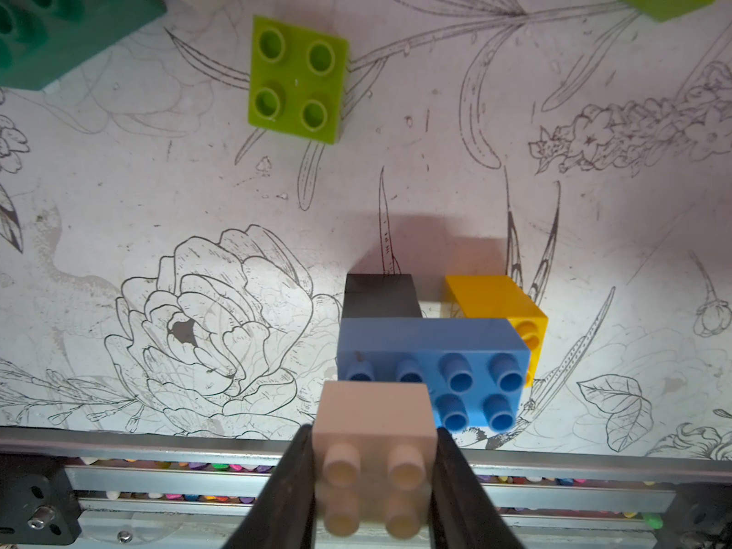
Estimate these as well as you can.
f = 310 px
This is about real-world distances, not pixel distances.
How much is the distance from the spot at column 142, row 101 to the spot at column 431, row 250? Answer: 13.5 cm
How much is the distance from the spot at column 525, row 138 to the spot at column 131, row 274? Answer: 19.2 cm
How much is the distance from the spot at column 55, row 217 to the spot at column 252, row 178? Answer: 9.4 cm
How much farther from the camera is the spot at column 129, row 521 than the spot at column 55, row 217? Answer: 7.5 cm
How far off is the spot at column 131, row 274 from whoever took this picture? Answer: 15.5 cm
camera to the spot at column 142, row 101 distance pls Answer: 12.6 cm
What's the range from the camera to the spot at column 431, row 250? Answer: 14.7 cm
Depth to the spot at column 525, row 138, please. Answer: 12.7 cm
